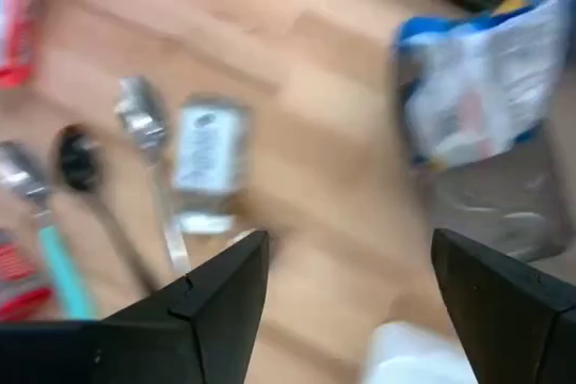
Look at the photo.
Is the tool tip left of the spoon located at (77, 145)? no
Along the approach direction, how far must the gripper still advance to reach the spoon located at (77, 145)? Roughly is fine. ~21 centimeters
